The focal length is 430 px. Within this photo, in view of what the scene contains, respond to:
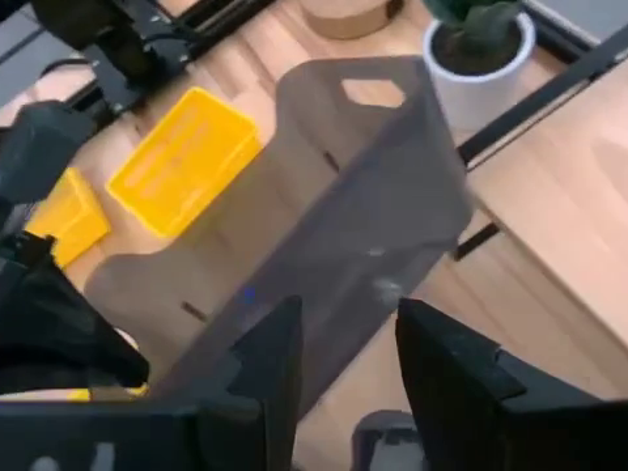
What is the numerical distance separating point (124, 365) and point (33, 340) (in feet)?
0.13

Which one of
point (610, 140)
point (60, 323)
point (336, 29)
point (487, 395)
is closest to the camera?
point (487, 395)

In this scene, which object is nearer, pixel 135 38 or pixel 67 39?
pixel 67 39

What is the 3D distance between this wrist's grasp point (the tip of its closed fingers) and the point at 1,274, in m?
0.14

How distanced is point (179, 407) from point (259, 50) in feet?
1.94

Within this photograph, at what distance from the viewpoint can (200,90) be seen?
1.580ft

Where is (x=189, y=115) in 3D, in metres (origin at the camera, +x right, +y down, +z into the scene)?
(-0.147, -0.141, 0.497)

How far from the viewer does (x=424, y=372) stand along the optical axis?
0.09m

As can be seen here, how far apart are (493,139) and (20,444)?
0.24 m

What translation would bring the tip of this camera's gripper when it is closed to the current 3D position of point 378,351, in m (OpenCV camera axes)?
(0.048, 0.084, 0.269)

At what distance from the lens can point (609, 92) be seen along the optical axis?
0.25 m

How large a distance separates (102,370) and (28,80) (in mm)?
724

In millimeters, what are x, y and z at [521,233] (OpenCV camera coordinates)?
(116, -1, 237)

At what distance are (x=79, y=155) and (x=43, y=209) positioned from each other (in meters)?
0.09

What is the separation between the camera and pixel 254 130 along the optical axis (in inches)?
17.20

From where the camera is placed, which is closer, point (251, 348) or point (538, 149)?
point (251, 348)

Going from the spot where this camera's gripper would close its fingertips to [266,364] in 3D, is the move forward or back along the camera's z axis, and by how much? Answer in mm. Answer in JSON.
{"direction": "back", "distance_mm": 41}

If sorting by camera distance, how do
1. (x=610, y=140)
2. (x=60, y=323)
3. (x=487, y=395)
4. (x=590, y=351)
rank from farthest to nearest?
(x=590, y=351)
(x=610, y=140)
(x=60, y=323)
(x=487, y=395)

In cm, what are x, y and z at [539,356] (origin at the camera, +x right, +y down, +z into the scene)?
(18.4, 9.9, 34.4)

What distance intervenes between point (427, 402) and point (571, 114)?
0.24 meters

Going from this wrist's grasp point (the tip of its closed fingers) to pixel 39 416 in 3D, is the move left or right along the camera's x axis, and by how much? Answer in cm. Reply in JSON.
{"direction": "left", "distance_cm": 3.3}

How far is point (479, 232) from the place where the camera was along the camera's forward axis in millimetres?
393

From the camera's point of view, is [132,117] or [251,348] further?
[132,117]

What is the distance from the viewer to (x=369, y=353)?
38.0cm

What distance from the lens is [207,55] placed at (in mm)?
586

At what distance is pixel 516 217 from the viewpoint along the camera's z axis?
241mm

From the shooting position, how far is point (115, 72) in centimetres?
59.1
